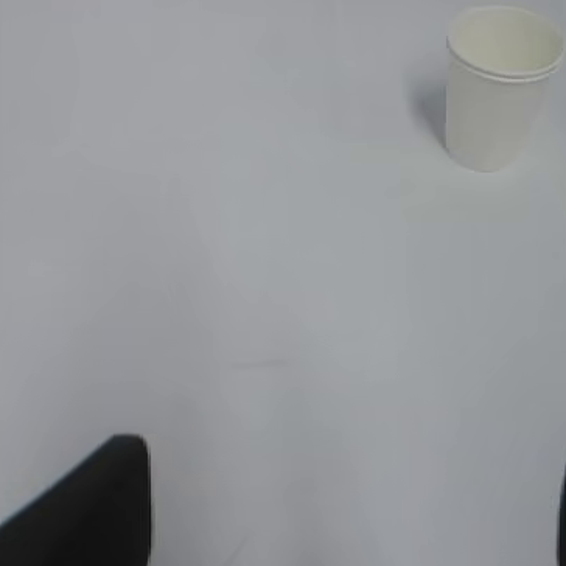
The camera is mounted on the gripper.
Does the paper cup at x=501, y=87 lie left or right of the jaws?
right
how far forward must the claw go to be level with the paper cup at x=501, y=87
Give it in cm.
35.5
